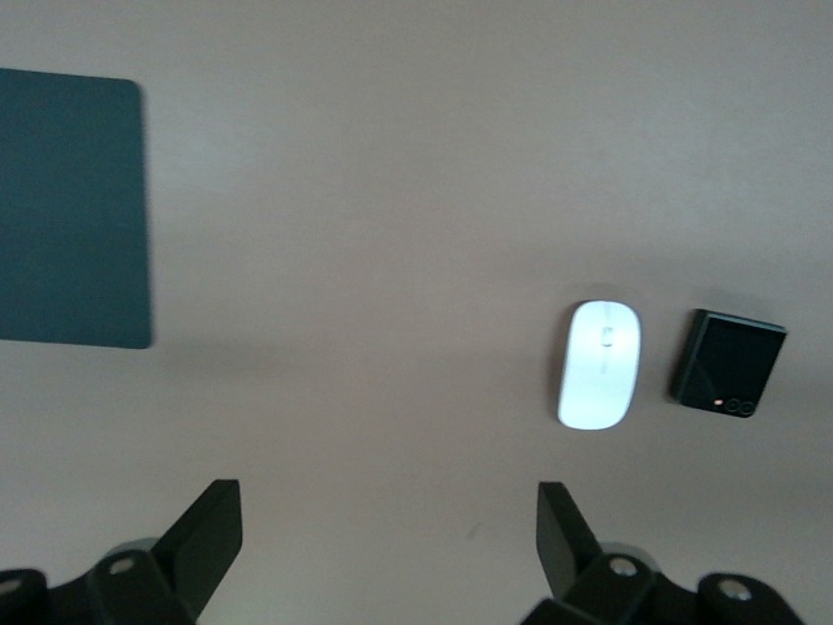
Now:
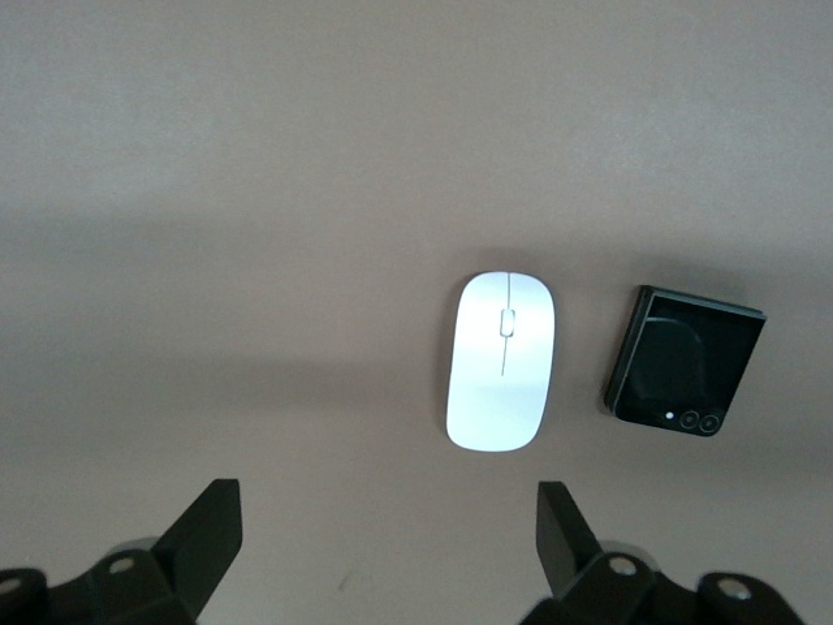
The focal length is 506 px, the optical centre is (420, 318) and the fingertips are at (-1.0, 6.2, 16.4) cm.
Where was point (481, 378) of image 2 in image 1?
[587, 376]
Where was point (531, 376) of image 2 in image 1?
[622, 374]
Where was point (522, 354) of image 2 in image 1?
[616, 359]
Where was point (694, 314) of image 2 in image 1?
[736, 329]
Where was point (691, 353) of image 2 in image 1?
[734, 357]
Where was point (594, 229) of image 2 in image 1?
[665, 270]
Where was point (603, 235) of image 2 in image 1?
[671, 273]
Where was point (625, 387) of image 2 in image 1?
[687, 382]
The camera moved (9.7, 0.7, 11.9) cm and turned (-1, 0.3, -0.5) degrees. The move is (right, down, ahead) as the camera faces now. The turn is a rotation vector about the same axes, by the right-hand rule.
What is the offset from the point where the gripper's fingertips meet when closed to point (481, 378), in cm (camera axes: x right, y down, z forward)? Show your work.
In image 1: (587, 376)
Lens distortion: small
Corrected for the turn = (587, 376) rotated by (1, -0.3, 0.5) degrees = (583, 368)
Disparity in x = 583 − 481 = 102 px
Pixels from centre = 583 − 420 = 163 px
Depth = (focal length × move right − pixels from centre × move ahead) ÷ disparity = (506 × 9.7 − 163 × 11.9) ÷ 102 = (4908.2 − 1939.7) ÷ 102 = 2968.5 ÷ 102 = 29.1 cm
Right of the camera = (x − centre x) × depth ÷ focal length = (481 − 420) × 29.1 ÷ 506 = 3.5 cm
Down from the camera = (y − centre y) × depth ÷ focal length = (378 − 318) × 29.1 ÷ 506 = 3.5 cm
From the fingertips = (right, down, depth) − fingertips = (3.5, 3.5, 29.1) − (-1.0, 6.2, 16.4) = (4.5, -2.7, 12.7) cm
Would the fingertips close on that exact spot? no
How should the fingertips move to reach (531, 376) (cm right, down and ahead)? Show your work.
In image 1: (622, 374)
Lens distortion: small
Corrected for the turn = (622, 374) rotated by (1, -0.3, 0.5) degrees = (618, 367)
Disparity in x = 618 − 531 = 87 px
Pixels from centre = 618 − 420 = 198 px
Depth = (focal length × move right − pixels from centre × move ahead) ÷ disparity = (506 × 9.7 − 198 × 11.9) ÷ 87 = (4908.2 − 2356.2) ÷ 87 = 2552 ÷ 87 = 29.3 cm
Right of the camera = (x − centre x) × depth ÷ focal length = (531 − 420) × 29.3 ÷ 506 = 6.4 cm
Down from the camera = (y − centre y) × depth ÷ focal length = (376 − 318) × 29.3 ÷ 506 = 3.4 cm
From the fingertips = (right, down, depth) − fingertips = (6.4, 3.4, 29.3) − (-1.0, 6.2, 16.4) = (7.4, -2.8, 12.9) cm
Would the fingertips close on that exact spot? no
